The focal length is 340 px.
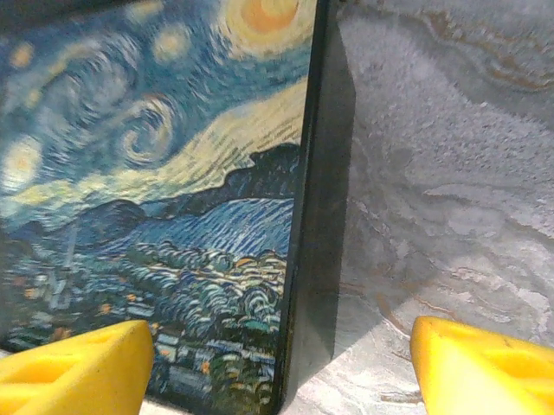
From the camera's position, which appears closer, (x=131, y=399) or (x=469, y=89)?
(x=131, y=399)

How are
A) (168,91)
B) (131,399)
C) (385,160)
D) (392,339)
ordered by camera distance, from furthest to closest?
(385,160)
(392,339)
(168,91)
(131,399)

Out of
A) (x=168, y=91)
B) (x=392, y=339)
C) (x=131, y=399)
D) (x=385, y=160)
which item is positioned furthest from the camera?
(x=385, y=160)

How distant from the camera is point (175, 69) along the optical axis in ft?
0.494

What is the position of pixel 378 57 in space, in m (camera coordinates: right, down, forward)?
(0.063, -0.094, 0.210)

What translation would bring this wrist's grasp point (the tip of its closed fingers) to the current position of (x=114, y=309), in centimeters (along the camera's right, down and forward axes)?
(-6.6, 0.5, 3.9)

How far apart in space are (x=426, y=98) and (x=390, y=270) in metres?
0.101

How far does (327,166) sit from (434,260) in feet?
0.262

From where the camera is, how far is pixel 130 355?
8.2cm

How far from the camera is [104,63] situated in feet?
0.556

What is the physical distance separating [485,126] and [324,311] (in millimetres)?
132

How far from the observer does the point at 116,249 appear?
139mm

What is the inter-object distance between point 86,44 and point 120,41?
0.026 metres

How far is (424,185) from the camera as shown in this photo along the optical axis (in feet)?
0.601

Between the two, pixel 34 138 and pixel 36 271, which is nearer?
pixel 36 271

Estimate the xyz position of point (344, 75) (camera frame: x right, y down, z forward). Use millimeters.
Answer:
(42, -84, 216)

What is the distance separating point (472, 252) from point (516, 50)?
0.113 m

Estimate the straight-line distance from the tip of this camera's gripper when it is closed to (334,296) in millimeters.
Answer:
99

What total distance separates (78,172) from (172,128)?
0.176 feet

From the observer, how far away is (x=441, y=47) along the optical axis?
0.197 metres

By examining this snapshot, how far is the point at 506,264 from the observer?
161 mm

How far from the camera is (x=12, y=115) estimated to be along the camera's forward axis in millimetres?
188

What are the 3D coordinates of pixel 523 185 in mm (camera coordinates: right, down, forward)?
(121, -11, 166)

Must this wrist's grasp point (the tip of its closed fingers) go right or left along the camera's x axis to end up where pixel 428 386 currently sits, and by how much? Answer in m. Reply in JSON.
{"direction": "right", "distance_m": 0.037}

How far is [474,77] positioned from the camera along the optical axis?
18.6 centimetres

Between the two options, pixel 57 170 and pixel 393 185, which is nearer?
pixel 57 170

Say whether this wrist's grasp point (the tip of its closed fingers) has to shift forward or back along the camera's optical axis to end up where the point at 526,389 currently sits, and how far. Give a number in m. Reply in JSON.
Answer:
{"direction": "back", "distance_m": 0.036}
